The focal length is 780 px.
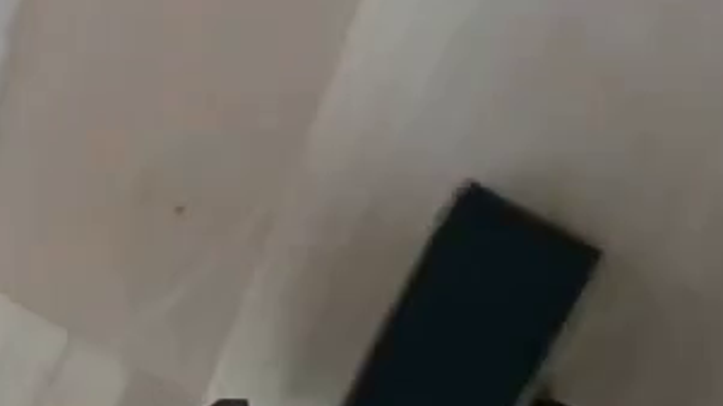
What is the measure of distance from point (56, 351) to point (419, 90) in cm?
7.2

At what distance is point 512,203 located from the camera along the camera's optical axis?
10.2 centimetres

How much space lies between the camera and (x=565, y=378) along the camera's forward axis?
105 millimetres

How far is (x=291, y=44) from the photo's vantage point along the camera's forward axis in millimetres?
106

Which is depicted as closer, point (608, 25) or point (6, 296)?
point (608, 25)

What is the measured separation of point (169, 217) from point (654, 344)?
0.070 m

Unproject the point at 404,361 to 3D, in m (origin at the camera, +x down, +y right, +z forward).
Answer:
(0.021, 0.006, 0.104)

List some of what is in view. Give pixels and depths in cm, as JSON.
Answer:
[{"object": "short black strip", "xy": [438, 395], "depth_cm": 10.3}]

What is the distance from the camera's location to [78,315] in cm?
12.1

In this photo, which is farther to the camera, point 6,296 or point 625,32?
point 6,296

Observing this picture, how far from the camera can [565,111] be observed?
3.93 inches

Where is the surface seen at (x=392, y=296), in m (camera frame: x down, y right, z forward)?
(0.013, 0.004, 0.108)

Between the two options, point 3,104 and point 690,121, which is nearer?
point 690,121

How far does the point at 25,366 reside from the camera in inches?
4.91

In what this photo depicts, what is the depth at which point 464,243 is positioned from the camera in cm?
10.0

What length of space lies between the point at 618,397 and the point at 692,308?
0.015m

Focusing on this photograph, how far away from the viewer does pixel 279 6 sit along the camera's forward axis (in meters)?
0.106

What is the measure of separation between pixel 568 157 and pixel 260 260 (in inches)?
1.75
